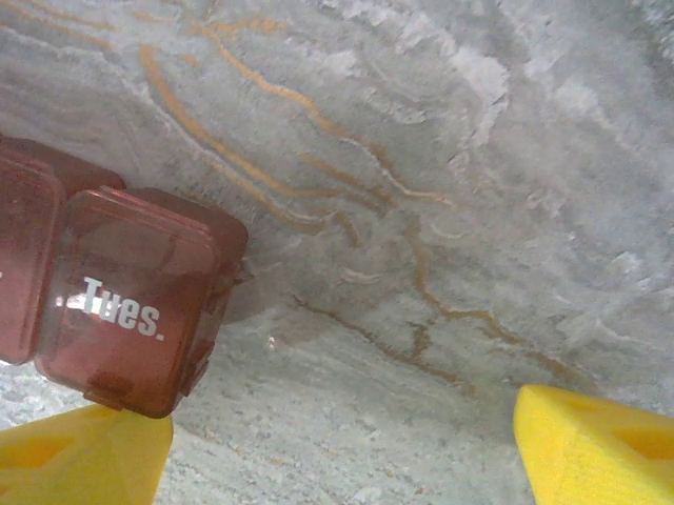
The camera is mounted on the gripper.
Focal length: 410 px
What's the minimum gripper opening that fits around the lid at (139, 263)? Roughly is fine. -> 3 centimetres
How far is the lid at (139, 263) from where the picture was taken? Roughly is fine. -> 7 centimetres
